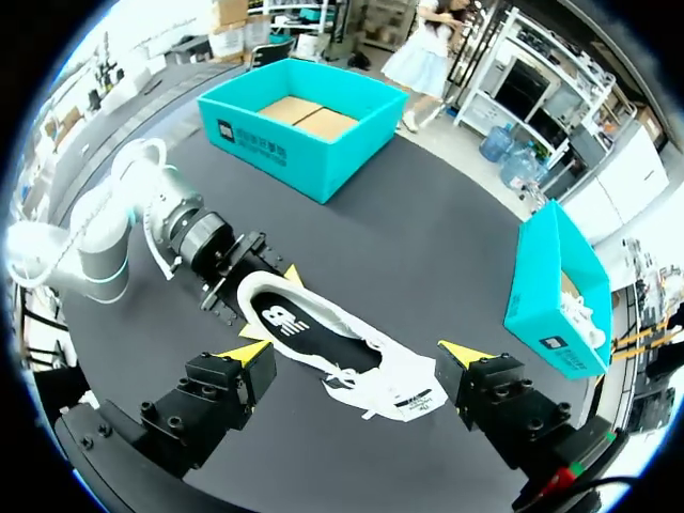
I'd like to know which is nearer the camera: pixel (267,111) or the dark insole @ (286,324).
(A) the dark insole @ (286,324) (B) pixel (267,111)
(A) the dark insole @ (286,324)
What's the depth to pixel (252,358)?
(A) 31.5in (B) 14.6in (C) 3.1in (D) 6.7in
(C) 3.1in
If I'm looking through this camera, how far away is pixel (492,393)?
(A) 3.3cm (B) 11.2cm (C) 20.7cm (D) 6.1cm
(D) 6.1cm
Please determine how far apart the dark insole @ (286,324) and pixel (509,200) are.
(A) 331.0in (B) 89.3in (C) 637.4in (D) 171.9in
(B) 89.3in
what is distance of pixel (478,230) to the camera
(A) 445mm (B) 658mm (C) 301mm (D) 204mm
(A) 445mm
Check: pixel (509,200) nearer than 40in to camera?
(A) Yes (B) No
(B) No
